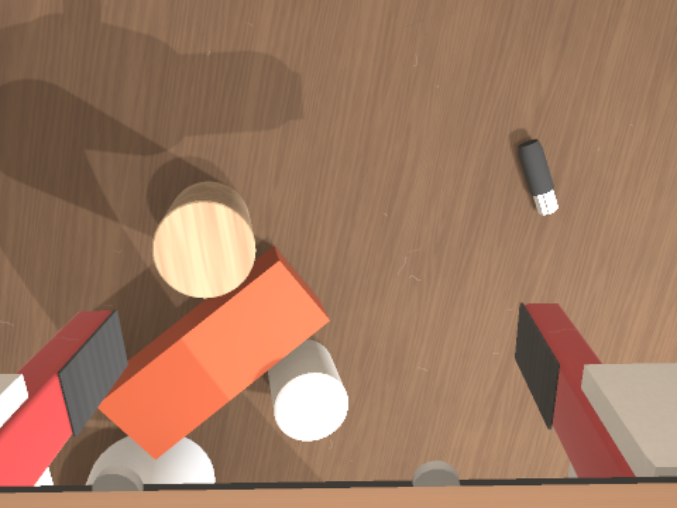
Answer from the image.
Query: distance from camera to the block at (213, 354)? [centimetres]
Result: approx. 32.2 cm
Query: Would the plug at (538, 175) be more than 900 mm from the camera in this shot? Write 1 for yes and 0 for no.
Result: 0
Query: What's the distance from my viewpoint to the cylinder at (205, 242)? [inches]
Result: approx. 10.4 in
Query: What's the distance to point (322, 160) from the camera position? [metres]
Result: approx. 0.347 m
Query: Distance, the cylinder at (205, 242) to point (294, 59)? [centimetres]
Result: approx. 13.2 cm
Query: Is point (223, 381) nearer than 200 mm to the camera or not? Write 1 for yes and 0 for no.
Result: 0
